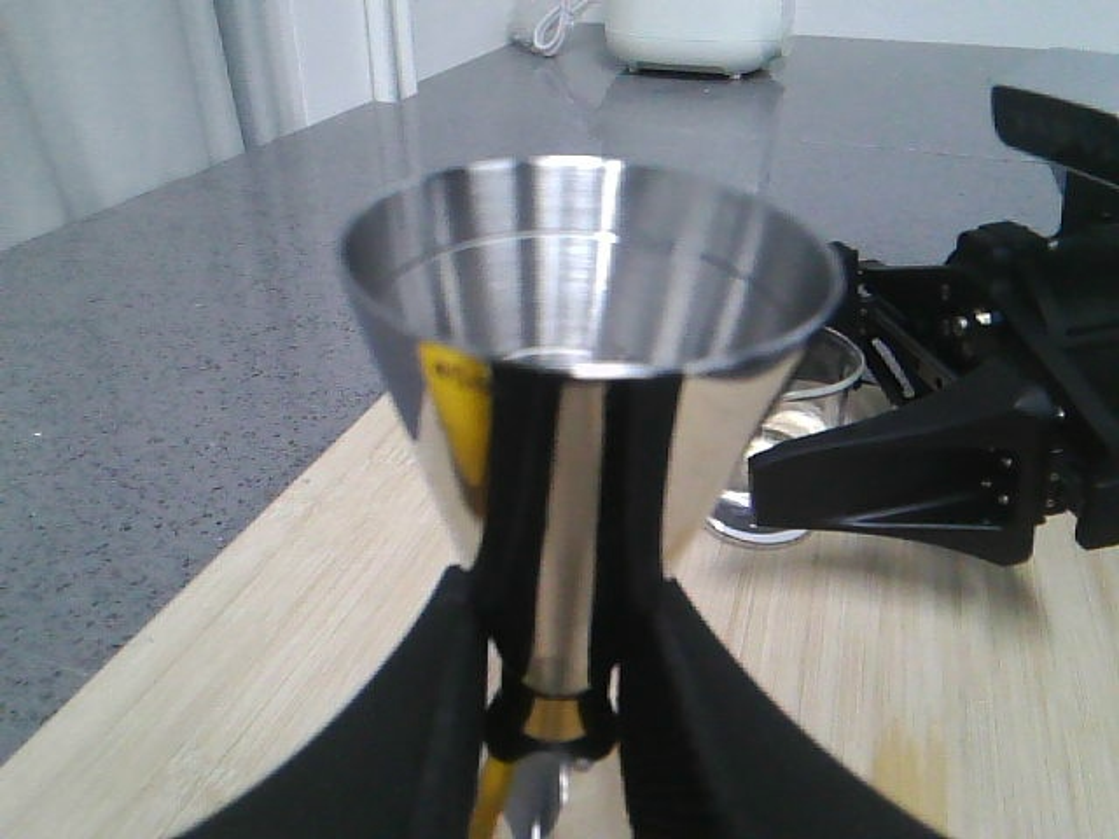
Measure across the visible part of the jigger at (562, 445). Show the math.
Physical size ≈ 7.6 cm
Edge pixels: (562, 158), (562, 754)
Size in the image = 754 - 158 = 596 px
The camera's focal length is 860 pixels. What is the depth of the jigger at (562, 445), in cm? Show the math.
Distance = focal length × physical size / size in the image = 860 × 7.6 / 596 = 11.0 cm
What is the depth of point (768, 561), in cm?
27.3
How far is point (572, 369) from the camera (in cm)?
6.5
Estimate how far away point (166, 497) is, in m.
0.33
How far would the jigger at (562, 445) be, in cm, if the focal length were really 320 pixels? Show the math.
Distance = focal length × physical size / size in the image = 320 × 7.6 / 596 = 4.1 cm
